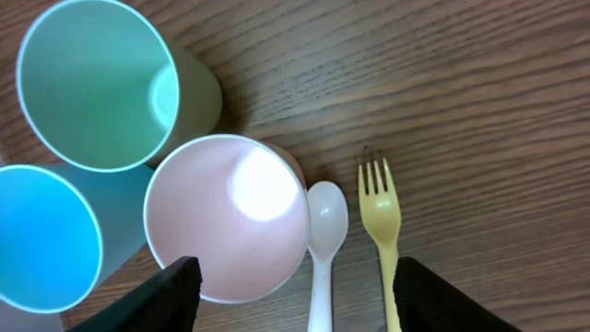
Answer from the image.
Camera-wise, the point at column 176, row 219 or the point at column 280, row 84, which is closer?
the point at column 176, row 219
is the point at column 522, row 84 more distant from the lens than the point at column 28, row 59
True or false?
true
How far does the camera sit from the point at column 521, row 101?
18.3 cm
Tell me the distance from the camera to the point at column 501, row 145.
18.8 cm
